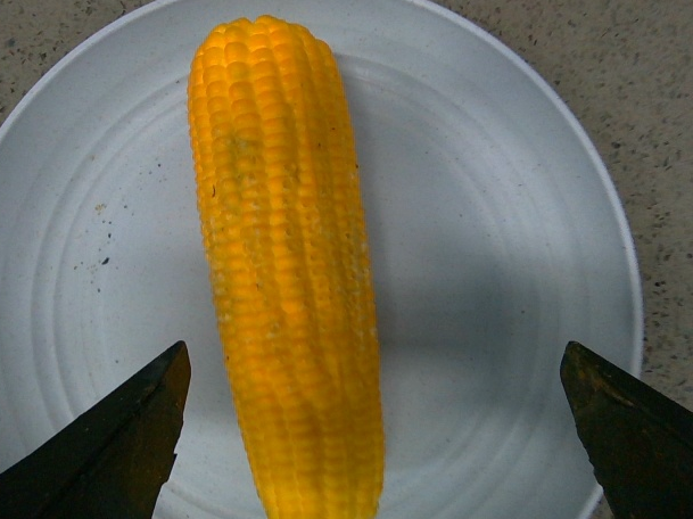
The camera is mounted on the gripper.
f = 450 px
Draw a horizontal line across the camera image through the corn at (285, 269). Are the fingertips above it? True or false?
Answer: false
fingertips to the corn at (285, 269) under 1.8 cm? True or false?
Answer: false
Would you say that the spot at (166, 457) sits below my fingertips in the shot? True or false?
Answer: true
